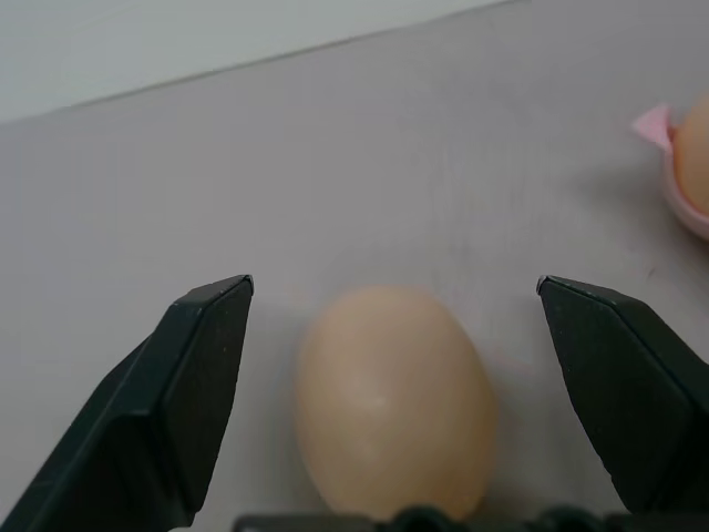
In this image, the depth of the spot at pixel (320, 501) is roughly 0.09 meters.
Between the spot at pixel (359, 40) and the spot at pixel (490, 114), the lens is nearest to the spot at pixel (490, 114).
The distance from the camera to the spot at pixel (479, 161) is 0.14 meters.
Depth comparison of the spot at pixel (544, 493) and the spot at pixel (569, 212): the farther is the spot at pixel (569, 212).
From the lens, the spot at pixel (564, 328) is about 0.09 meters away.
